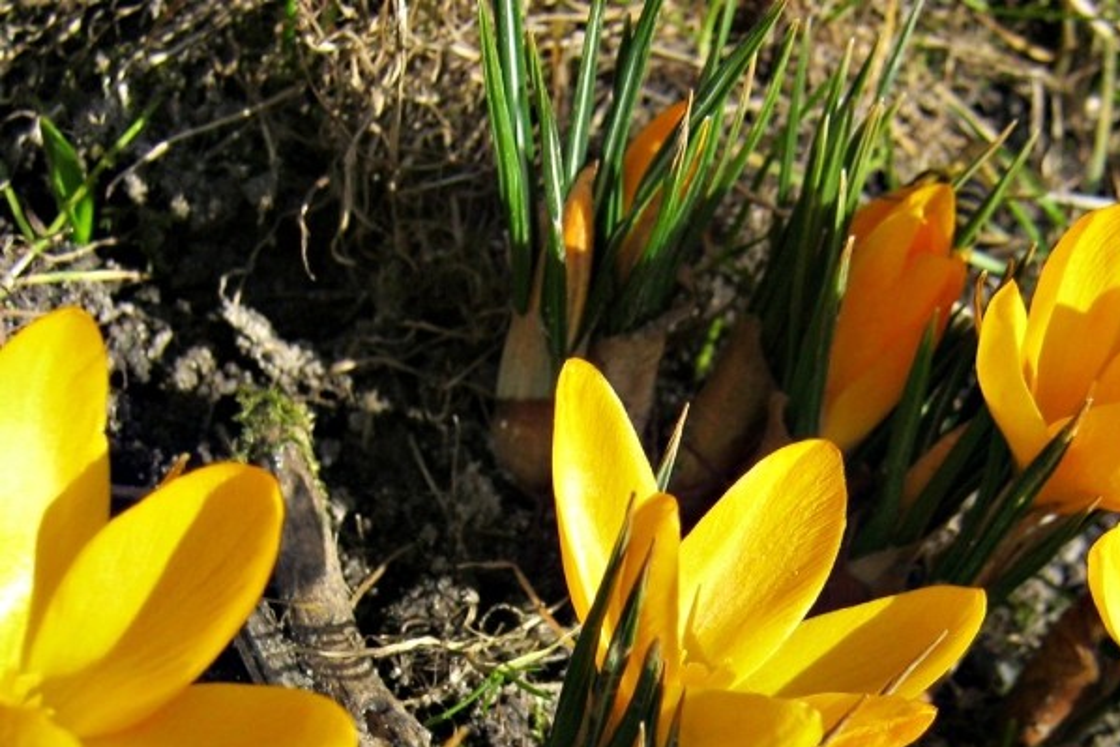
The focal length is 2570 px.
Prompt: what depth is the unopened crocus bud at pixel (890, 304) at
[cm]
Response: About 23.7 centimetres.

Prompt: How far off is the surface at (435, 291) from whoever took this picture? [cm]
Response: About 26.8 centimetres.

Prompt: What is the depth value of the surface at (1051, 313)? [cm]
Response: About 23.0 centimetres.

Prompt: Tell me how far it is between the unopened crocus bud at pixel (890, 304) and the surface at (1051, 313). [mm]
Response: About 16 millimetres.

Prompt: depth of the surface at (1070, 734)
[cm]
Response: About 26.2 centimetres.

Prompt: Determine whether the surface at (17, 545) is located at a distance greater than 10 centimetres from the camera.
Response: Yes.

